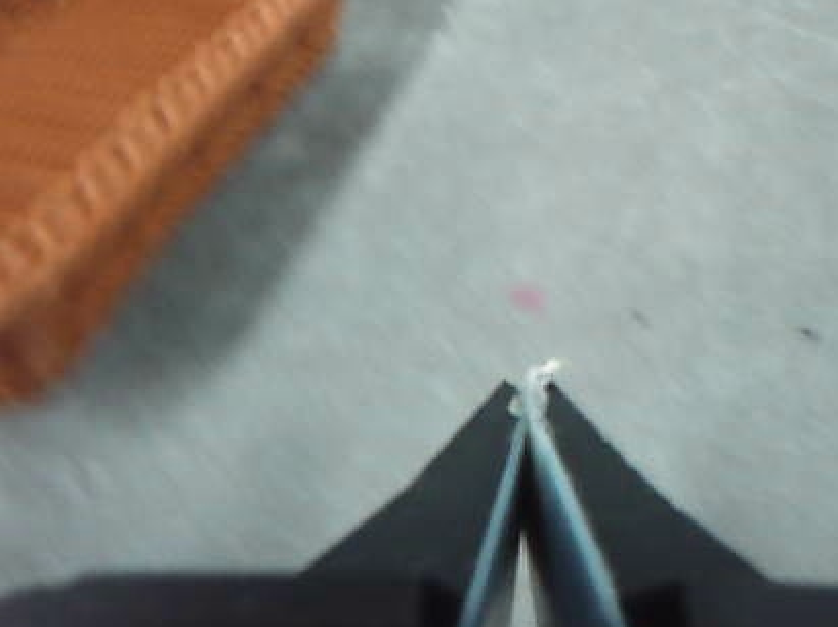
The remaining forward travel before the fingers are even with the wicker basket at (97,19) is 30.9 cm.
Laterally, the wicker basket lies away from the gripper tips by 19.8 cm left.
